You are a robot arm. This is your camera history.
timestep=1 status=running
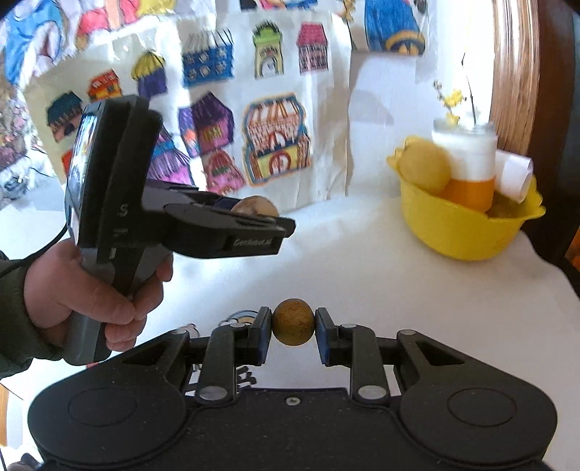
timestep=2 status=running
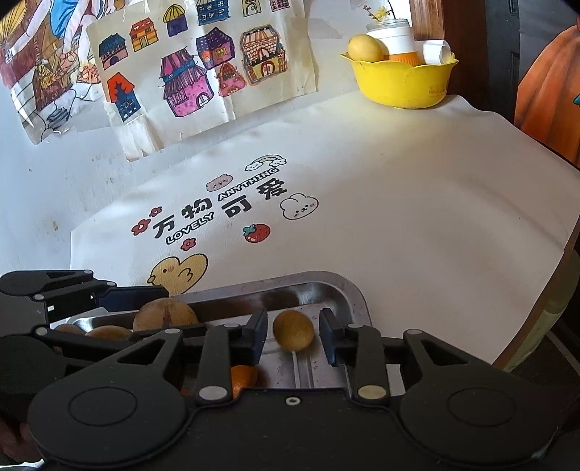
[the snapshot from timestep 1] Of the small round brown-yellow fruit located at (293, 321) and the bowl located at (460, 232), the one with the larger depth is the bowl.
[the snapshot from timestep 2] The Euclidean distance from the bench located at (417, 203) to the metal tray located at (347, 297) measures 14.4 cm.
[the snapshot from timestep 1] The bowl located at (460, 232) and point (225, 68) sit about 30.3 cm from each other.
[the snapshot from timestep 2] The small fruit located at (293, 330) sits 16.9 cm from the camera.
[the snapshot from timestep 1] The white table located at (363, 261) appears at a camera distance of 32.2 cm.
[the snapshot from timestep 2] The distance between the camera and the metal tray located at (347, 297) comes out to 17.5 cm.
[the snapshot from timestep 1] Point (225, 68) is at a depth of 23.0 cm.
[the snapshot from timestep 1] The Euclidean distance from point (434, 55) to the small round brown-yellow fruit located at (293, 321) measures 40.3 cm.
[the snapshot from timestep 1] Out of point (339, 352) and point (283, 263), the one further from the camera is point (283, 263).
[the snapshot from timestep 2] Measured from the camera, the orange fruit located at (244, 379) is 15.2 cm away.
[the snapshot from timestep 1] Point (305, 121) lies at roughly 29.6 cm from the camera.
